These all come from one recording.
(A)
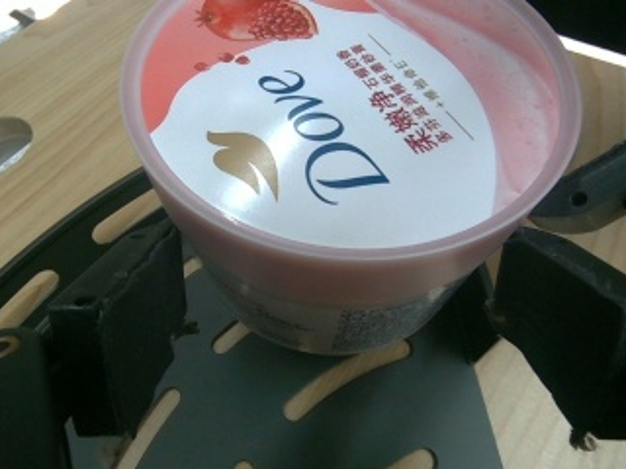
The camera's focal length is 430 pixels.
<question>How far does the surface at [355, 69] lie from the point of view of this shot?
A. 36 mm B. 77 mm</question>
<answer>B. 77 mm</answer>
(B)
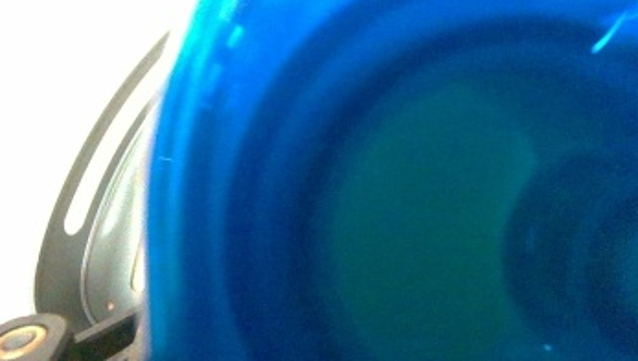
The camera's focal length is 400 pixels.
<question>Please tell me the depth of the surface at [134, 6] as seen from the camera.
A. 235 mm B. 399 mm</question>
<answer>A. 235 mm</answer>
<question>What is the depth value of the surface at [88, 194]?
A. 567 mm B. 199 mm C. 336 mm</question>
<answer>B. 199 mm</answer>
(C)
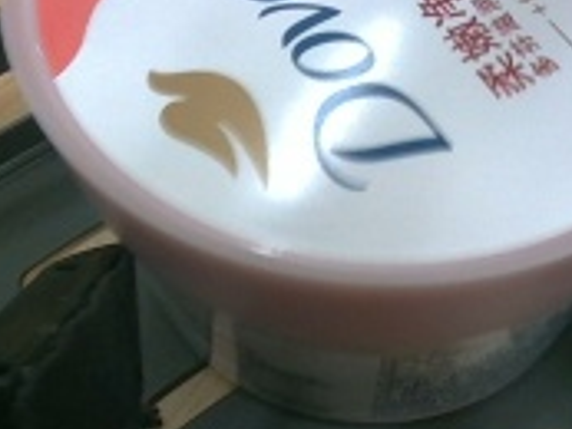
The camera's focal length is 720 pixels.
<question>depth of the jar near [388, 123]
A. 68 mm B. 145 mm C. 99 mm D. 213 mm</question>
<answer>A. 68 mm</answer>
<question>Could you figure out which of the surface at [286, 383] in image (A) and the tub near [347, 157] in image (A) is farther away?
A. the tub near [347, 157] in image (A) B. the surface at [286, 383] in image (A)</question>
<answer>B. the surface at [286, 383] in image (A)</answer>
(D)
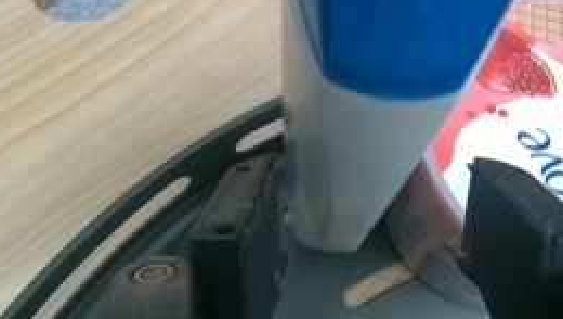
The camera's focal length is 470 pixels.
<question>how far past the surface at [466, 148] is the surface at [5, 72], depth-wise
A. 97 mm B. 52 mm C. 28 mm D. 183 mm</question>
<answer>A. 97 mm</answer>
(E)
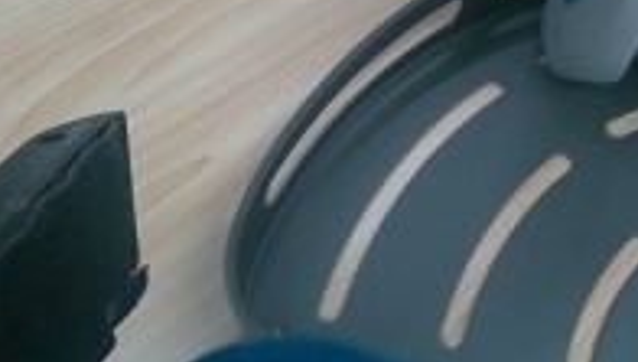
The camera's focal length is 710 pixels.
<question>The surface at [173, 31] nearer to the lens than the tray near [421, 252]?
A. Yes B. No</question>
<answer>B. No</answer>
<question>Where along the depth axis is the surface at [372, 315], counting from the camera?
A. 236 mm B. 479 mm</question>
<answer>A. 236 mm</answer>
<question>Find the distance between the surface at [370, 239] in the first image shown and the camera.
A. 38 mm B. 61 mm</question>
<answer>B. 61 mm</answer>
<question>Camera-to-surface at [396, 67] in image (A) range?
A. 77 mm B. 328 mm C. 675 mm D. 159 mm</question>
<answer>A. 77 mm</answer>
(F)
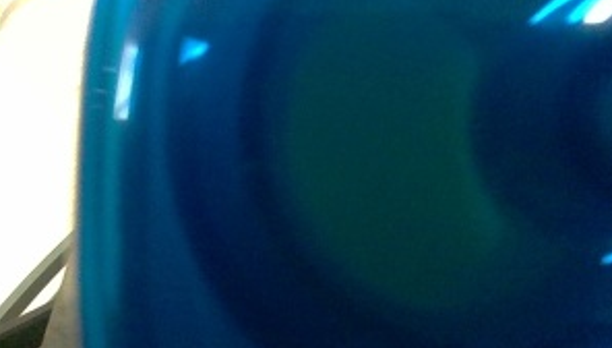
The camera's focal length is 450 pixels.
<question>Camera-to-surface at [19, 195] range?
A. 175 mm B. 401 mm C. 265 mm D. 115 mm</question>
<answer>A. 175 mm</answer>
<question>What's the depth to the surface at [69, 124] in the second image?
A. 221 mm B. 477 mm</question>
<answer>A. 221 mm</answer>
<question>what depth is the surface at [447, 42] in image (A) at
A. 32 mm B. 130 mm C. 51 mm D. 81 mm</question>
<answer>D. 81 mm</answer>
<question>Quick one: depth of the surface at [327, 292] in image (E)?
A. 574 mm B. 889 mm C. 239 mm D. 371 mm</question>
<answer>C. 239 mm</answer>
